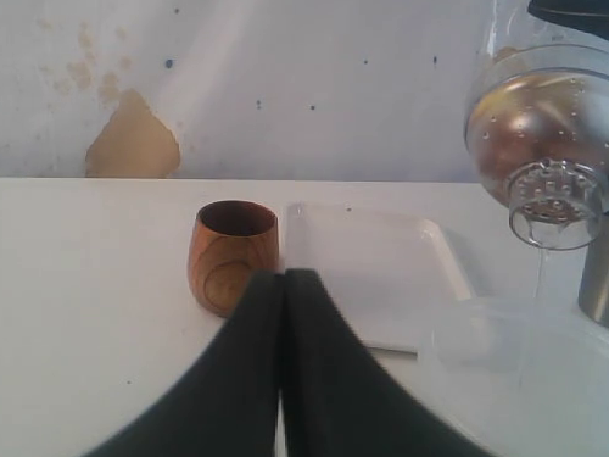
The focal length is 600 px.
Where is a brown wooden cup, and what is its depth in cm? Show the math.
Pixel: (232, 250)
Endpoints: (189, 258), (278, 258)
Apparent span = 278 − 189 = 89 px
Actual span ≈ 6.1 cm
Distance = focal length × actual span / apparent span = 600 × 6.1 / 89 = 41.1 cm
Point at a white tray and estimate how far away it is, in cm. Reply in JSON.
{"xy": [397, 250], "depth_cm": 52.7}
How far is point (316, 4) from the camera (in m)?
0.606
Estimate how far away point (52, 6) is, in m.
0.566
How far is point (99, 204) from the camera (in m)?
0.565
